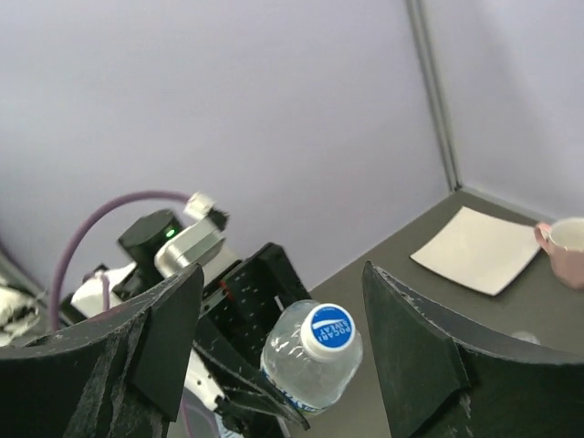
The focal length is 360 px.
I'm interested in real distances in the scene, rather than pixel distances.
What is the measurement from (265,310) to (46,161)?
0.568 metres

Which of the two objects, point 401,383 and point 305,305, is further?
point 305,305

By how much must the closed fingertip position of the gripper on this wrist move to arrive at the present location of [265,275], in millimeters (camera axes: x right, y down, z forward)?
(-20, 28, 174)

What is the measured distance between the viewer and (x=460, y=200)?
3.210ft

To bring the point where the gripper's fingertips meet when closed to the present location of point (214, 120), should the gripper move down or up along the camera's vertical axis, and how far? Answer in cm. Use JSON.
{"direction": "up", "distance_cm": 22.9}

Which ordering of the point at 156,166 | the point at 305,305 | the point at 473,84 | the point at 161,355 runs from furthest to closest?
1. the point at 473,84
2. the point at 156,166
3. the point at 305,305
4. the point at 161,355

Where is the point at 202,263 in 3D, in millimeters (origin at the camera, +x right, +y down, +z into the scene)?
(-69, 32, 275)

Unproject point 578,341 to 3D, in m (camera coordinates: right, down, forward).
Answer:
(0.472, 0.197, 0.582)

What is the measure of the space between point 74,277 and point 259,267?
0.607 metres

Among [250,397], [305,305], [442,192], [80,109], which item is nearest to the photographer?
[305,305]

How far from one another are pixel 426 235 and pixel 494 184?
22.5cm

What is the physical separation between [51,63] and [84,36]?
2.85 inches

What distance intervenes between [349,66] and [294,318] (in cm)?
70.1

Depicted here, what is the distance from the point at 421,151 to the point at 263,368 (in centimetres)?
85.1

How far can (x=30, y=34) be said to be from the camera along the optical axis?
0.577 metres

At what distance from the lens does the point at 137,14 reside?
0.622m

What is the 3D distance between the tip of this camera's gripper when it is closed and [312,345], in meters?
0.083

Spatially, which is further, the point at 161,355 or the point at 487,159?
the point at 487,159

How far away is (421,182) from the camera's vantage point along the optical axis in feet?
3.312

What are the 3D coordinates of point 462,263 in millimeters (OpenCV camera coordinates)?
(376, 91, 785)

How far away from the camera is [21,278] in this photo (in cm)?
69.1

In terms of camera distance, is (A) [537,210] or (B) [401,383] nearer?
(B) [401,383]

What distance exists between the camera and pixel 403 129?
0.923 meters

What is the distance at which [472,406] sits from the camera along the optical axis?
62mm

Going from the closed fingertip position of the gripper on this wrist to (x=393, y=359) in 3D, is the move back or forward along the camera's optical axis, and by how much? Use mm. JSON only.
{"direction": "back", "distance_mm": 44}

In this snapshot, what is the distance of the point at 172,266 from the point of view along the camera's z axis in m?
0.264

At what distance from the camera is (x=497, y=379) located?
0.179 ft
